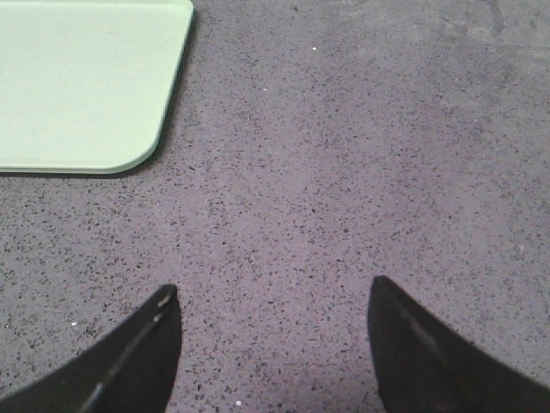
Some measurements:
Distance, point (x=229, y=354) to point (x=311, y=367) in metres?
0.045
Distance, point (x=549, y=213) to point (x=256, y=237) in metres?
0.204
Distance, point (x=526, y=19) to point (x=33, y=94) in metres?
0.508
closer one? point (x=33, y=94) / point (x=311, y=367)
point (x=311, y=367)
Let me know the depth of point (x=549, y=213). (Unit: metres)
0.297
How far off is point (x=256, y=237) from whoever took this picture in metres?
0.284
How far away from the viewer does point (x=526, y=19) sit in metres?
0.467
